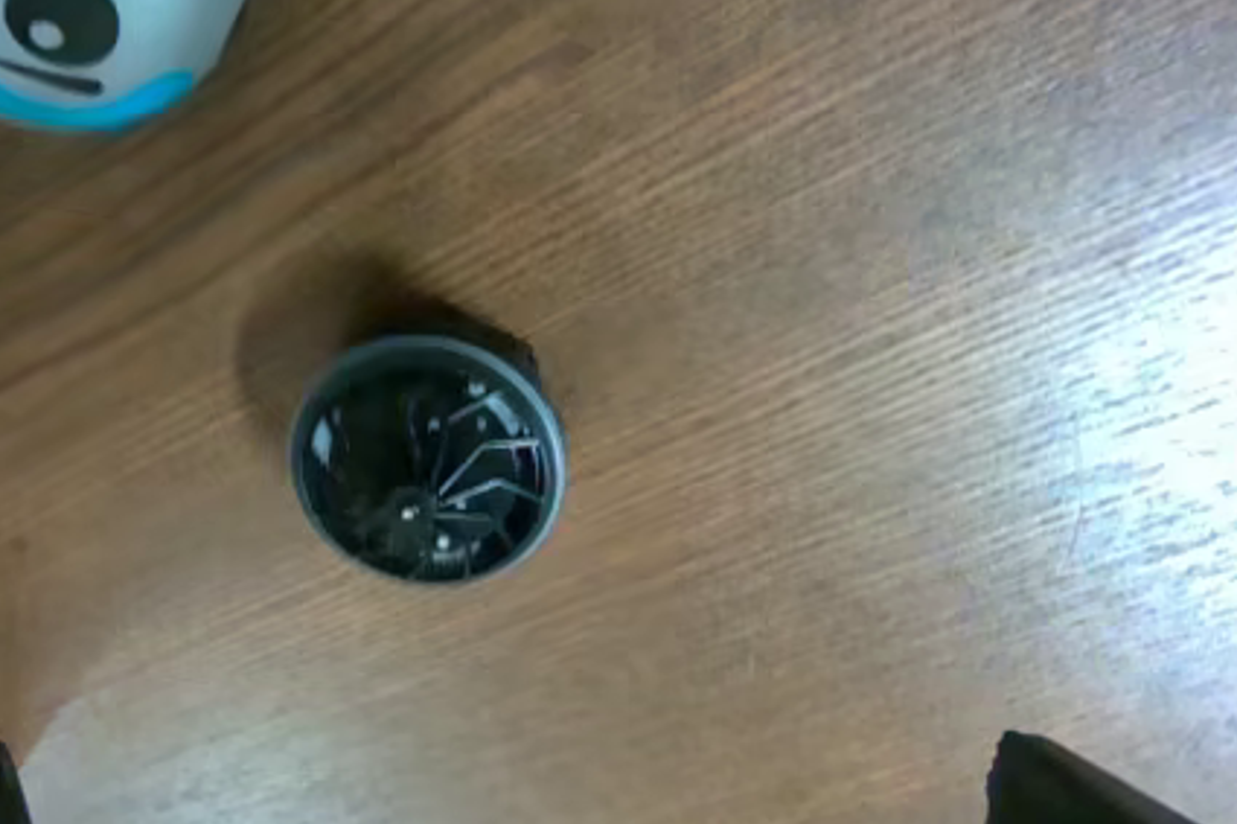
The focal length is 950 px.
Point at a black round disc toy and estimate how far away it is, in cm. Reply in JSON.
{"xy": [426, 446], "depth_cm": 17.3}
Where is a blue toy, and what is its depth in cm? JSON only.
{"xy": [59, 24], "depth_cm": 12.1}
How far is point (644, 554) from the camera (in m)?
0.21
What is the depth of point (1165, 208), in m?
0.17
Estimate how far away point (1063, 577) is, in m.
0.20
